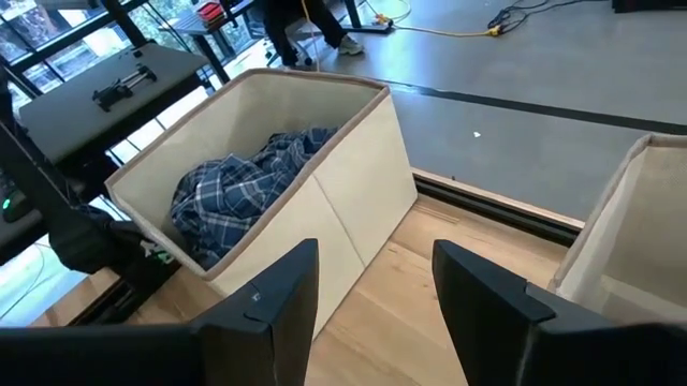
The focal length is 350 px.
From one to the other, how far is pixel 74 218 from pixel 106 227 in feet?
0.139

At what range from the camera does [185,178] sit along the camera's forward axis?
53.3 cm

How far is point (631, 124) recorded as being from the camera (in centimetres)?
165.4

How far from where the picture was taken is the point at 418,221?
1.708ft

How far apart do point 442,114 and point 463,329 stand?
2.200m

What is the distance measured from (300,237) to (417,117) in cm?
197.3

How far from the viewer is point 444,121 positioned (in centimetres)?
209.9

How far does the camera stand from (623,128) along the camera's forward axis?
165.6 cm

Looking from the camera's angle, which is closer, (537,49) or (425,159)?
(425,159)

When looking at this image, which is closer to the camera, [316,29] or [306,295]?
[306,295]

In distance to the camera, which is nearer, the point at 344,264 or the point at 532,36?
the point at 344,264

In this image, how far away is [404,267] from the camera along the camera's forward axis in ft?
1.572

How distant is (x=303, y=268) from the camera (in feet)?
0.267

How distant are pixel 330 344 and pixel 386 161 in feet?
0.802

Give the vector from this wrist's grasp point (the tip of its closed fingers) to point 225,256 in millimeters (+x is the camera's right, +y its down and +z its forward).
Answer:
(-120, 37, 196)

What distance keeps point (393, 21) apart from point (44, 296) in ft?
11.001

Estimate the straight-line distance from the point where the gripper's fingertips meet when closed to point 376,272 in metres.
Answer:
0.391

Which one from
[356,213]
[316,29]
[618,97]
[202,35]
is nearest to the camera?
[356,213]

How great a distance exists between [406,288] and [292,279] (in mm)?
407

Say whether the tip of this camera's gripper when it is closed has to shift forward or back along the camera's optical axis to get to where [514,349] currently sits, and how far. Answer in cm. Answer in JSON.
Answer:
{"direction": "back", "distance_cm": 4.4}

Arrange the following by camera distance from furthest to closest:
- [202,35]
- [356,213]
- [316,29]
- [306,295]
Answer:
[316,29] > [202,35] > [356,213] > [306,295]

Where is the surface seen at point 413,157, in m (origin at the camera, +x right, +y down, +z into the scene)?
(0.355, -0.207, 1.976)

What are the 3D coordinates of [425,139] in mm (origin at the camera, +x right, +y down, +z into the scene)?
(436, -315, 2041)

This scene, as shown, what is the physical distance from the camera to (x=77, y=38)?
111.82 inches

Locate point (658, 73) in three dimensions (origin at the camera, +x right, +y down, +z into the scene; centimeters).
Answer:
(161.4, -63.2, 181.5)

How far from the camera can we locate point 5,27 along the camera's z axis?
254.2cm

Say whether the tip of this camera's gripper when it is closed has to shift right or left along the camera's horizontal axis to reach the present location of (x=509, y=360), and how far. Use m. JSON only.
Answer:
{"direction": "right", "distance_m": 0.020}
